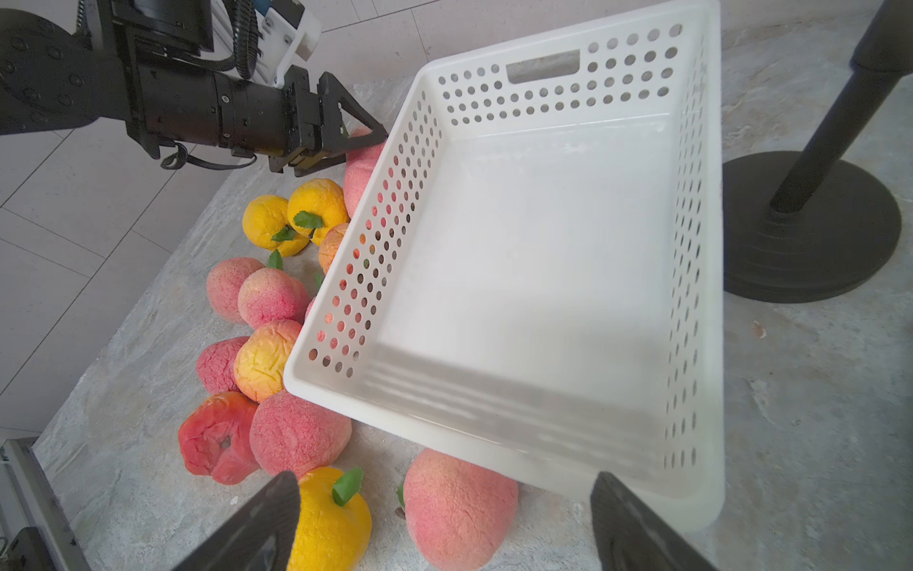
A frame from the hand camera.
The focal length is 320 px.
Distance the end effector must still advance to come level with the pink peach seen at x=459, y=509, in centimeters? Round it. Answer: 5 centimeters
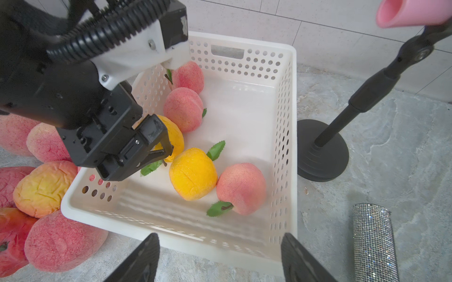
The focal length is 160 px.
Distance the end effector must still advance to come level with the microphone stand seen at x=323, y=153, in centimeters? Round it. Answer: 18 centimeters
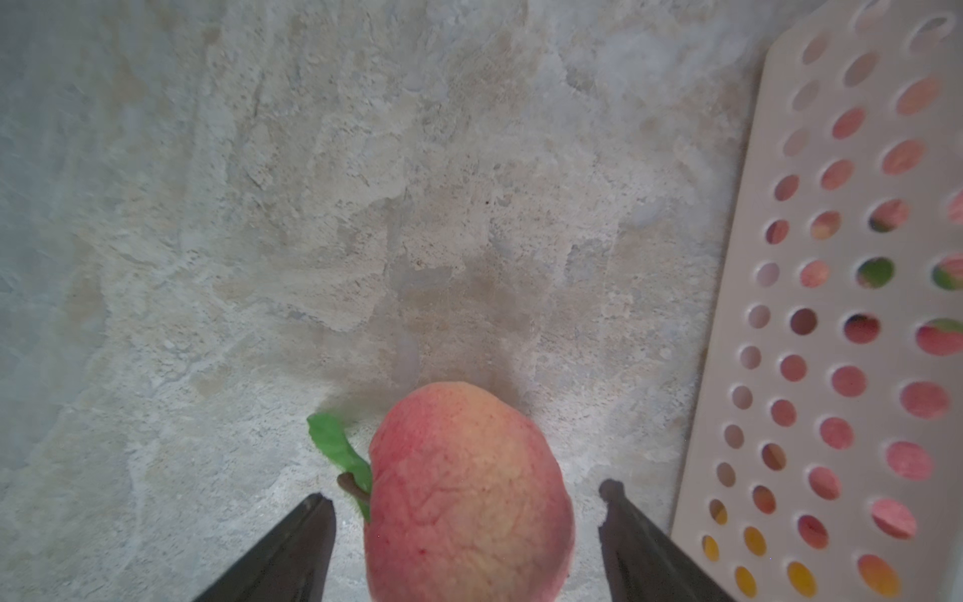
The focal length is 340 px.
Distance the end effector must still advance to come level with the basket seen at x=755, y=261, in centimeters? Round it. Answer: 6 centimeters
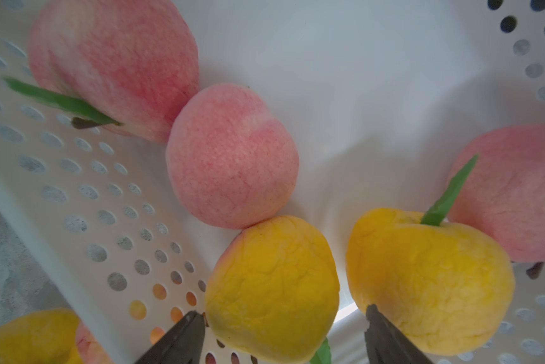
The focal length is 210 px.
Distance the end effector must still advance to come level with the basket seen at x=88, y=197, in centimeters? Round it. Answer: 3 centimeters
